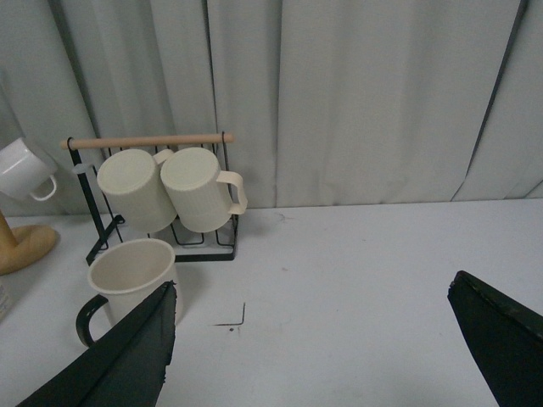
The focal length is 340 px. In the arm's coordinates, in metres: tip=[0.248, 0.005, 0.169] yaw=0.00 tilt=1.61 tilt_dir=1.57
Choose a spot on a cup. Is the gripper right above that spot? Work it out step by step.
Cup: at (195, 181)
Where the gripper would land: below the picture
Gap right in the picture ≈ -0.107 m
Gap up in the picture ≈ 0.305 m
Picture right, in the arm's axes = (cos(yaw), sin(yaw)) = (cos(0.00), sin(0.00)) = (1.000, 0.000)
Picture up, in the arm's axes = (-sin(yaw), cos(yaw)) = (0.000, 1.000)
Move = gap right · picture right + gap up · picture up = -0.107 · (1.000, 0.000) + 0.305 · (0.000, 1.000) = (-0.107, 0.305) m
Goal = tip + move = (0.248, 0.005) + (-0.107, 0.305) = (0.141, 0.310) m
Distance to move = √((-0.107)² + 0.305²) = 0.323 m
Lined up (within 0.02 m)? 0.323 ≥ 0.02, so no
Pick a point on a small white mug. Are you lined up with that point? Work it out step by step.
Small white mug: at (129, 177)
Where the gripper would land: below the picture
Gap right in the picture ≈ -0.190 m
Gap up in the picture ≈ 0.309 m
Picture right, in the arm's axes = (cos(yaw), sin(yaw)) = (cos(0.00), sin(0.00)) = (1.000, 0.000)
Picture up, in the arm's axes = (-sin(yaw), cos(yaw)) = (0.000, 1.000)
Move = gap right · picture right + gap up · picture up = -0.190 · (1.000, 0.000) + 0.309 · (0.000, 1.000) = (-0.190, 0.309) m
Goal = tip + move = (0.248, 0.005) + (-0.190, 0.309) = (0.058, 0.314) m
Distance to move = √((-0.190)² + 0.309²) = 0.363 m
Lined up (within 0.02 m)? 0.363 ≥ 0.02, so no
